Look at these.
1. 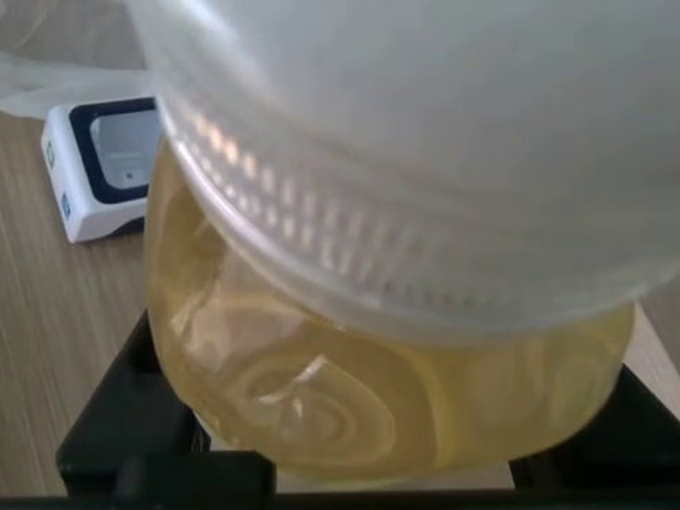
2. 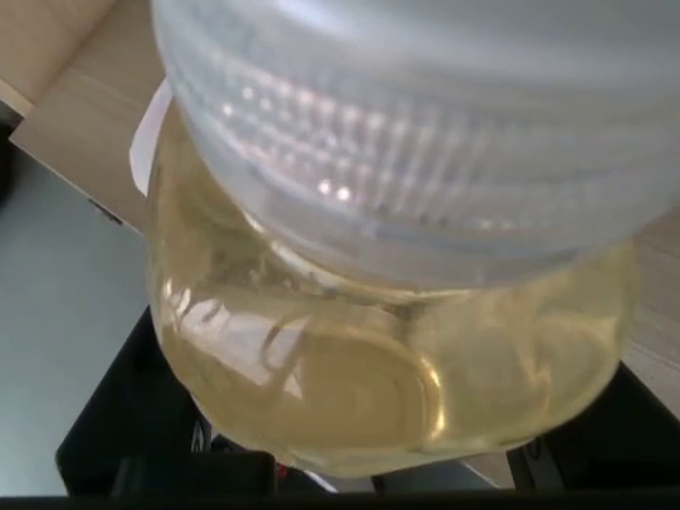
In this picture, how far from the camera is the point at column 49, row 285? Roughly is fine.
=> 1.40 metres.
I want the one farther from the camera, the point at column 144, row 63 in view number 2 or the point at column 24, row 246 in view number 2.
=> The point at column 24, row 246 in view number 2.
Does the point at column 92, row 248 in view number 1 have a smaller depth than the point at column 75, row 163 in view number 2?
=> Yes.
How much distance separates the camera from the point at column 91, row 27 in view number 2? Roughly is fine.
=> 0.63 metres.
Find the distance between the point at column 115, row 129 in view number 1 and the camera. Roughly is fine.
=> 0.31 metres.
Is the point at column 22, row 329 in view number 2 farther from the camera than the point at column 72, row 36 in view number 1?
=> Yes.
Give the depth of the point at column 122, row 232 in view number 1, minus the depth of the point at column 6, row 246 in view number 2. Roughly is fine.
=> -1.17 metres.
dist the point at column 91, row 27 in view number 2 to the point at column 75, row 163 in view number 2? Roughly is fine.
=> 0.24 metres.
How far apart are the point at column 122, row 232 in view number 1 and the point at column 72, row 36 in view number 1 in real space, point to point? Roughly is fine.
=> 0.19 metres.
